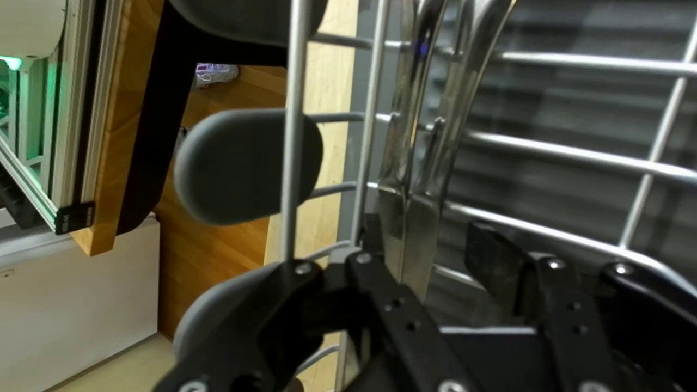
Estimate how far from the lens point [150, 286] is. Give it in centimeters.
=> About 217.6cm.
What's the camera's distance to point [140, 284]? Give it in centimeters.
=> About 210.8cm.
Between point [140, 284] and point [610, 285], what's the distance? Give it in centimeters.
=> About 236.4cm.
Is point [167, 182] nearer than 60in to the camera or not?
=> No.
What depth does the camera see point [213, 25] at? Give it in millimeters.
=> About 110mm.
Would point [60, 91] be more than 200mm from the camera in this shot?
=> Yes.
